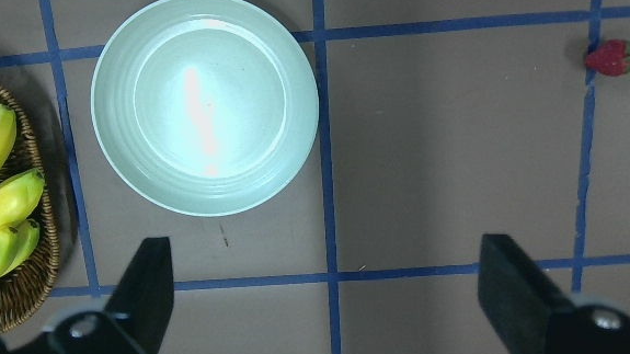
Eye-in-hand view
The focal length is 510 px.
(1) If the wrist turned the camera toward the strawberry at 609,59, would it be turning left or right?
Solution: Right
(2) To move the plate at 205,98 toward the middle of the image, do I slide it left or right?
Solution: Right
